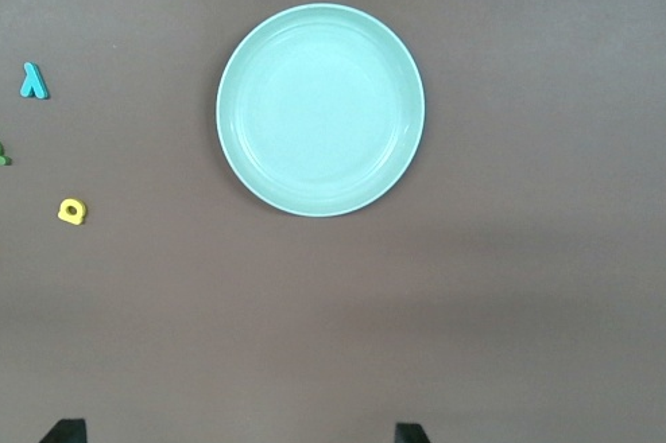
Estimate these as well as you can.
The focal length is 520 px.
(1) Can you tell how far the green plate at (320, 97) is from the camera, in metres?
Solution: 0.514 metres.
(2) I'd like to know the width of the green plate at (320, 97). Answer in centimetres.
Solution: 19.7 centimetres.
